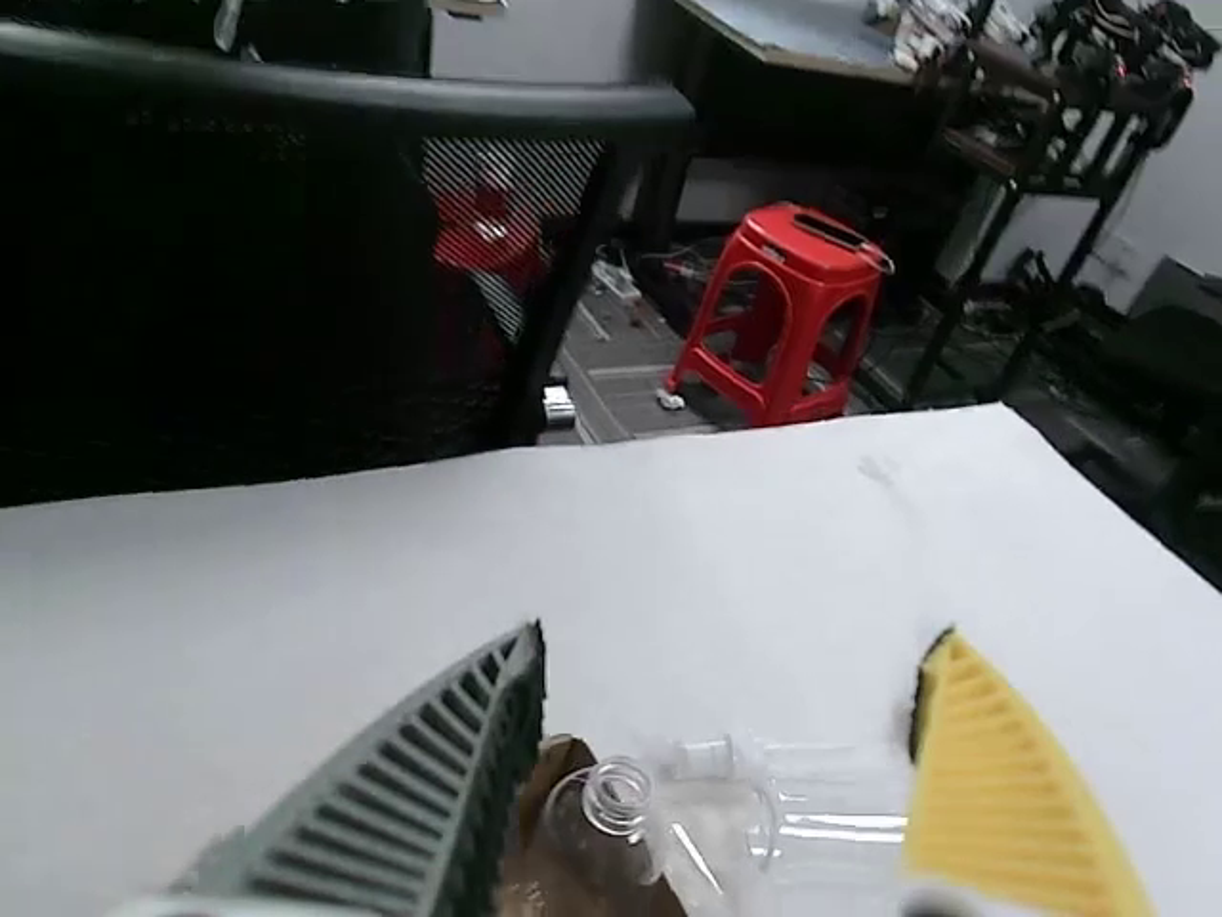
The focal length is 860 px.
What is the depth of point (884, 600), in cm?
49.1
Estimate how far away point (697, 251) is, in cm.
228.8
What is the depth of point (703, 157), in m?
2.169
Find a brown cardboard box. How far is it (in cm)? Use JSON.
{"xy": [531, 874], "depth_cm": 32.9}
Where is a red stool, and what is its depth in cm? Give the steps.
Location: (816, 268)
Endpoints: (747, 415), (828, 221)
Apparent size = sqrt((828 - 747)**2 + (415 - 221)**2) = 210 px
Real size ~ 40.3 cm
Distance from the camera = focal length * real size / apparent size = 860 * 40.3 / 210 = 165.0 cm
